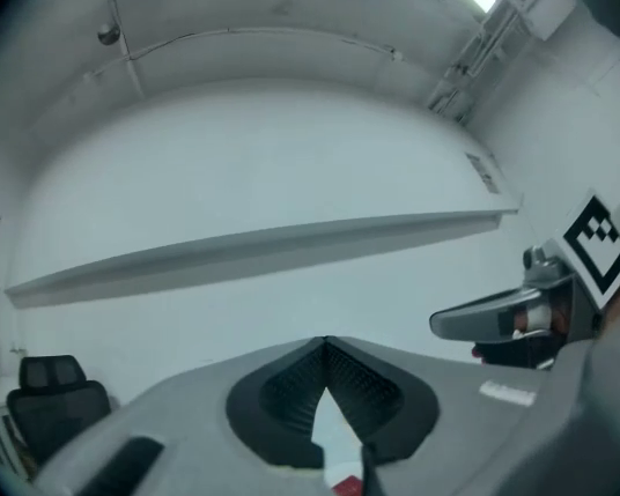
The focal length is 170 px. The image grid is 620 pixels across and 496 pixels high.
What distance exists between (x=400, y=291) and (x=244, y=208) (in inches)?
36.52

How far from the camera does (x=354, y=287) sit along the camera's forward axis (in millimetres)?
876

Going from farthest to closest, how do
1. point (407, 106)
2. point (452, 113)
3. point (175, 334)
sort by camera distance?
point (452, 113), point (407, 106), point (175, 334)

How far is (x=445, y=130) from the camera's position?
1491 mm

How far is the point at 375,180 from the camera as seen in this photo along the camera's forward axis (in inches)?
36.83

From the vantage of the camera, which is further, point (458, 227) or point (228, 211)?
point (458, 227)

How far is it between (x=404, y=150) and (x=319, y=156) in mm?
689

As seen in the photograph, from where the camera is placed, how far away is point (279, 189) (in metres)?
0.818

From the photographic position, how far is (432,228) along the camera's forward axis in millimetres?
1105

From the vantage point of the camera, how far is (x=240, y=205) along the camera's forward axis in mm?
761

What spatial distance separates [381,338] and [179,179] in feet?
4.355

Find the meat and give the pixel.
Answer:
(347, 489)

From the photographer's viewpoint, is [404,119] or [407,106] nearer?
[404,119]

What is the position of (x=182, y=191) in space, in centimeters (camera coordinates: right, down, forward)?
(-63.2, -28.4, 74.4)

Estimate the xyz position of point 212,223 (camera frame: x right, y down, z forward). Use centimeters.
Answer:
(-42.9, -10.9, 71.4)

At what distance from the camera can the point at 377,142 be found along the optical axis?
1.078 m

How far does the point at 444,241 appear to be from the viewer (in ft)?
3.567

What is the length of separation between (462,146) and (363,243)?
187.2cm
